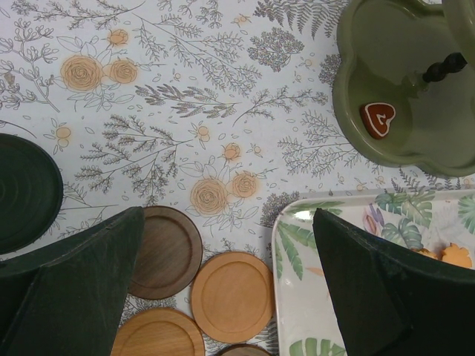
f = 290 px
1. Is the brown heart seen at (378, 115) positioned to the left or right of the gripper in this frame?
Right.
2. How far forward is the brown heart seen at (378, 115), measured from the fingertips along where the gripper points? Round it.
8 in.
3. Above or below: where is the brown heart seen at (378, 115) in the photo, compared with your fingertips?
Above.
